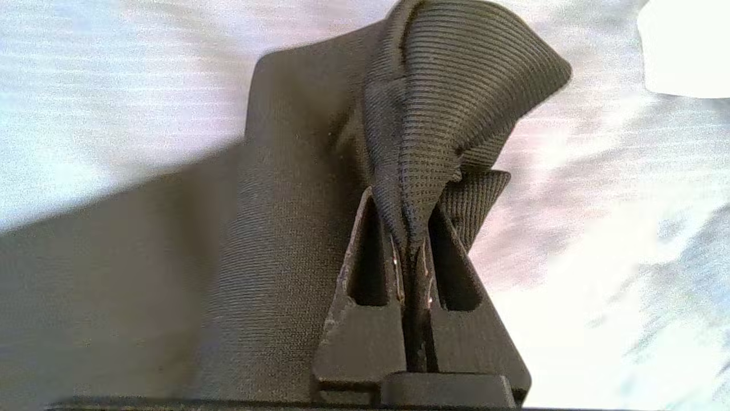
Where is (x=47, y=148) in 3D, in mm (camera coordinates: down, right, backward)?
(-32, -176, -200)

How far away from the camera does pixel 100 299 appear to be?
19.8cm

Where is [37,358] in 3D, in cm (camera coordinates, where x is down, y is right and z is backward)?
(8.2, -17.6, -19.5)

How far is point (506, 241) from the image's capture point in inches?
7.49

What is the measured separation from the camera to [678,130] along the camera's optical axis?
17.9 cm

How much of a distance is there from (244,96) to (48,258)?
13.9 cm

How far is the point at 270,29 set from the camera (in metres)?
0.19

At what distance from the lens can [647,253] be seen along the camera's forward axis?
0.595 ft

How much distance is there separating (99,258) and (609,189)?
0.885 ft

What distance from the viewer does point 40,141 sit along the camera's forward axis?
0.655 ft

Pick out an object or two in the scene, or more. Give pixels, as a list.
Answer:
- ribbed cuff (457, 103)

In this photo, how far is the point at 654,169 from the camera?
0.591ft

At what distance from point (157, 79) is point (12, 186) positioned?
0.10m

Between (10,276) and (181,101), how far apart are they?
0.13 m

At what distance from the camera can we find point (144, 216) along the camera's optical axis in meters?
0.20
